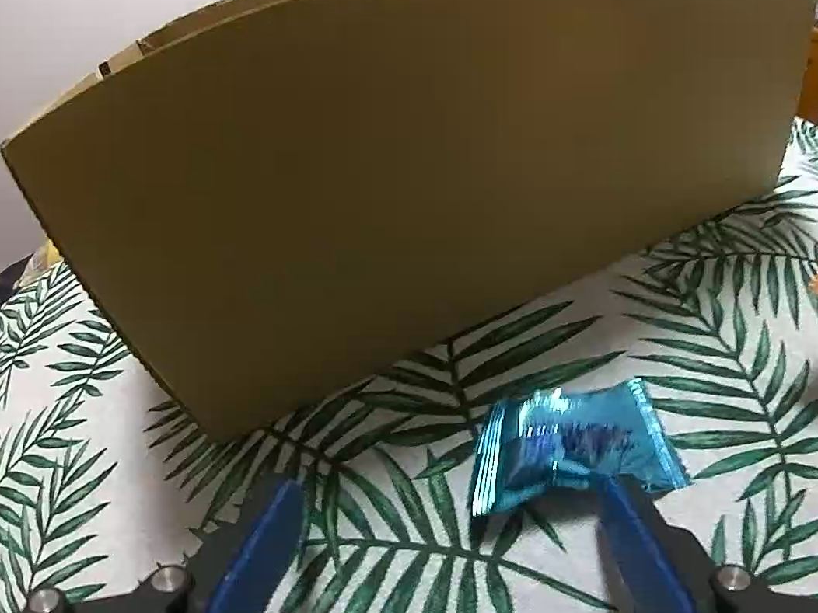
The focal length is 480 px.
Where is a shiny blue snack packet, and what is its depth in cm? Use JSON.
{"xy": [543, 440], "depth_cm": 12.3}
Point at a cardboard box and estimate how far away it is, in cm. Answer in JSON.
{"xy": [332, 170], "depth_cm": 10.5}
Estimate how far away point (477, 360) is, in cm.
16.6
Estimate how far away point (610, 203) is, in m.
0.162
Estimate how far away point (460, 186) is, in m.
0.126
